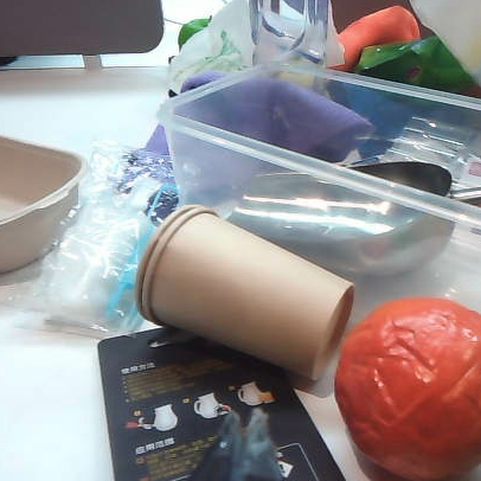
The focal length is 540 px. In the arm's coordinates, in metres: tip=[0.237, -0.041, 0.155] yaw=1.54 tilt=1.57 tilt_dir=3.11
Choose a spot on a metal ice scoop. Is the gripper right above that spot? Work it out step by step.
Metal ice scoop: pixel (342, 219)
Going straight down, the gripper lands: below the picture
Offset right in the picture ≈ 0.032 m
Offset up in the picture ≈ 0.184 m
Picture right, in the arm's axes = (cos(yaw), sin(yaw)) = (cos(1.54), sin(1.54)) = (0.031, 1.000)
Picture up, in the arm's axes = (-sin(yaw), cos(yaw)) = (-1.000, 0.031)
Move = offset right * picture right + offset up * picture up = 0.032 * (0.031, 1.000) + 0.184 * (-1.000, 0.031) = (-0.183, 0.038) m
New position = tip + move = (0.237, -0.041) + (-0.183, 0.038) = (0.054, -0.003) m
Distance to move = sqrt((-0.183)^2 + 0.038^2) = 0.187 m
Lined up (within 0.02 m)? 0.187 >= 0.02, so no
